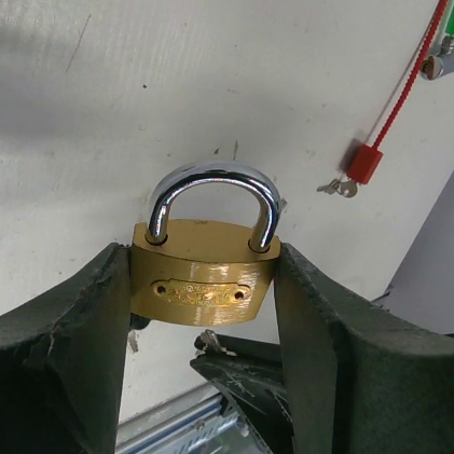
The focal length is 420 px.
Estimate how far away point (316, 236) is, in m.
0.40
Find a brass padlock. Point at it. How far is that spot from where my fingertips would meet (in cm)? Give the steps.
Where the fingertips would meet: at (205, 250), depth ≈ 14.9 cm
Brass padlock: at (203, 273), depth ≈ 12.5 cm
Ahead = object depth − fingertip depth = 12.5 − 14.9 = -2.4 cm
Right of the fingertips ≈ -0.1 cm
Down from the fingertips ≈ 0.4 cm
Total distance = √(ahead² + right² + down²) = √((-2.4)² + (-0.1)² + 0.4²) = 2.4 cm
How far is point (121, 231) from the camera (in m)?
0.23
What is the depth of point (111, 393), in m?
0.10
